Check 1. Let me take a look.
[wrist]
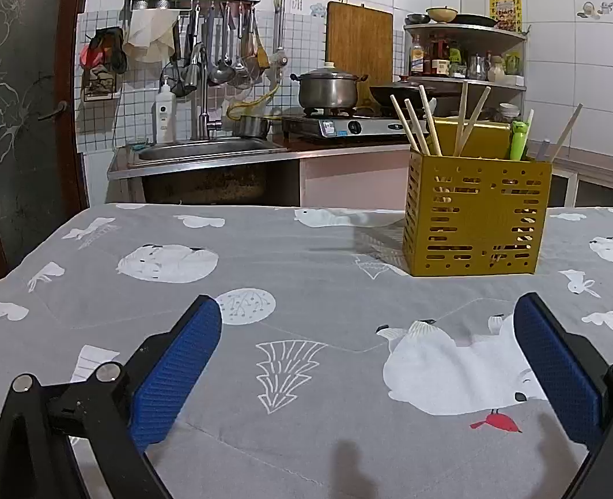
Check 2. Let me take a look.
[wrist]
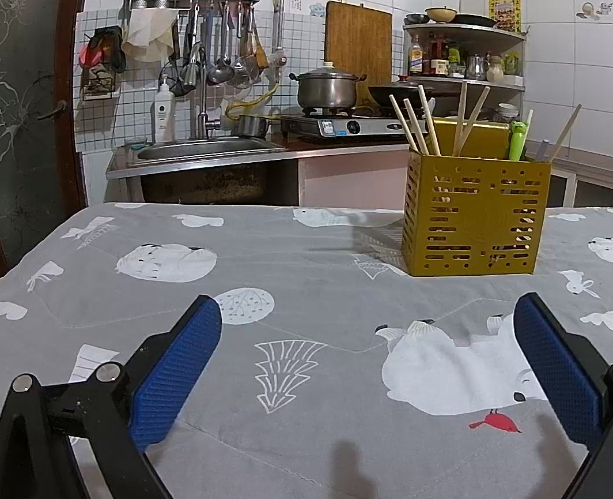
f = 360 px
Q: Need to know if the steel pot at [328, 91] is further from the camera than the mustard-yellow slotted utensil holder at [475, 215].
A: yes
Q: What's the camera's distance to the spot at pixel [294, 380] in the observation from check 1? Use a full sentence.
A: The spot at pixel [294, 380] in the observation from check 1 appears at a camera distance of 233 mm.
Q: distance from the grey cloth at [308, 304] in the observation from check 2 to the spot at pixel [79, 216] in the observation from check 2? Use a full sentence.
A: The 3D distance between the grey cloth at [308, 304] in the observation from check 2 and the spot at pixel [79, 216] in the observation from check 2 comes to 418 mm.
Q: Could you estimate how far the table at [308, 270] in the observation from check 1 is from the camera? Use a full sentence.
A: The z-distance from the camera to the table at [308, 270] in the observation from check 1 is 379 mm.
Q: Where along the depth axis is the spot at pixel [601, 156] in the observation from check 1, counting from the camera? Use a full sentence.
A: The distance from the camera to the spot at pixel [601, 156] in the observation from check 1 is 1210 mm.
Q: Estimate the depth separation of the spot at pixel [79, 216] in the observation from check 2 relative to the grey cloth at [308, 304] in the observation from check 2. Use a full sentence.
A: The front-to-back separation from the grey cloth at [308, 304] in the observation from check 2 back to the spot at pixel [79, 216] in the observation from check 2 is 169 mm.
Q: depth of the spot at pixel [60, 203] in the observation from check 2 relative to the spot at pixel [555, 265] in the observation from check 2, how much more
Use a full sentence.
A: Along the viewing axis, the spot at pixel [60, 203] in the observation from check 2 lies beyond the spot at pixel [555, 265] in the observation from check 2 by 941 mm.
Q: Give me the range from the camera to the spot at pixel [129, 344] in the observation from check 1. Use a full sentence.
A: The spot at pixel [129, 344] in the observation from check 1 lies at roughly 254 mm from the camera.
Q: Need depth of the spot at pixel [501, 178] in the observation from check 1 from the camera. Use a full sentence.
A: From where the picture was taken, the spot at pixel [501, 178] in the observation from check 1 is about 316 mm away.
